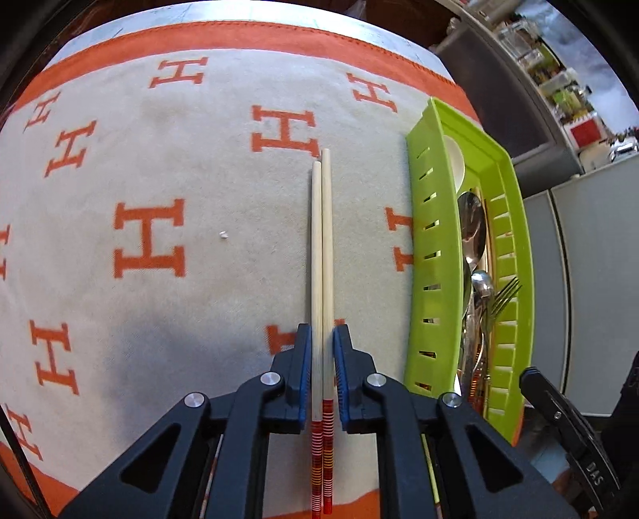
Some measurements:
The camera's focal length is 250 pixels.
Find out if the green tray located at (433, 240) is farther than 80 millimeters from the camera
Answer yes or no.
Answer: yes
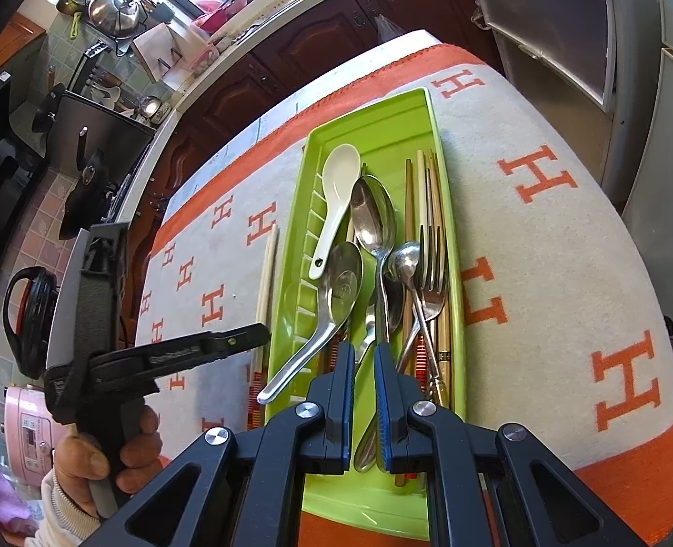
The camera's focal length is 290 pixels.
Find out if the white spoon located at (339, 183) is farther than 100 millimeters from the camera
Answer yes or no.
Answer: yes
